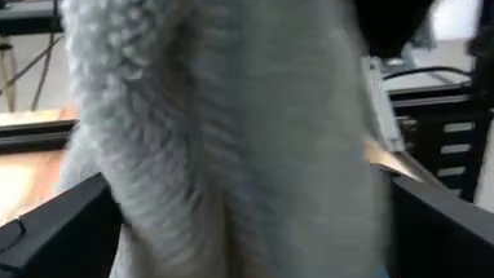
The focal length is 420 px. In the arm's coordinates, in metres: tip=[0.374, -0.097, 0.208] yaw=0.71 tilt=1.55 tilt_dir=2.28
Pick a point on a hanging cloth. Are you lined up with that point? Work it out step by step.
Hanging cloth: at (230, 105)
Spot straight below the gripper: below the image
Gap right in the image ≈ -0.004 m
Gap up in the image ≈ -0.022 m (measured in the arm's xy plane; from this camera angle, the point appears above the landing spot)
Image right, in the arm's axes = (cos(yaw), sin(yaw)) = (cos(0.71), sin(0.71)) = (0.758, 0.652)
Image up, in the arm's axes = (-sin(yaw), cos(yaw)) = (-0.652, 0.758)
Move = gap right · image right + gap up · image up = -0.004 · (0.758, 0.652) + (-0.022) · (-0.652, 0.758) = (0.011, -0.019) m
New position = tip + move = (0.374, -0.097) + (0.011, -0.019) = (0.385, -0.116) m
Length of the move = √(0.011² + (-0.019)²) = 0.022 m
Lined up (within 0.02 m)? 0.022 ≥ 0.02, so no
